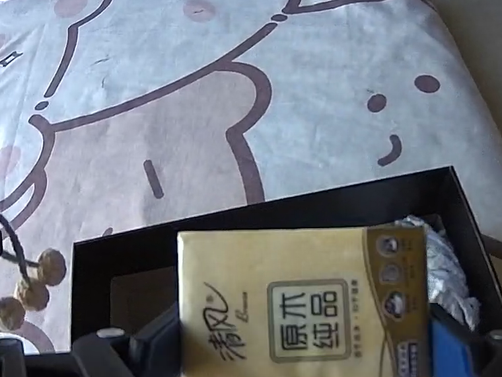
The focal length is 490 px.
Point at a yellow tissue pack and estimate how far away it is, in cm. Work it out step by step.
Position in the image: (291, 317)
Edge pixels: (181, 322), (428, 315)
Apparent size = √((428 − 181)² + (322 − 315)²) = 247 px
Real size ≈ 6.2 cm
Depth = focal length × real size ÷ apparent size = 490 × 6.2 ÷ 247 = 12.3 cm
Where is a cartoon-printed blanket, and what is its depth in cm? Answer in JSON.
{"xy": [199, 73], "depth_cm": 39.2}
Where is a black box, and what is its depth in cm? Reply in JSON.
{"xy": [126, 273], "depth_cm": 26.3}
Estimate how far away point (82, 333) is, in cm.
21.9
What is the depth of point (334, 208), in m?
0.251
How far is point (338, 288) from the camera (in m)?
0.122
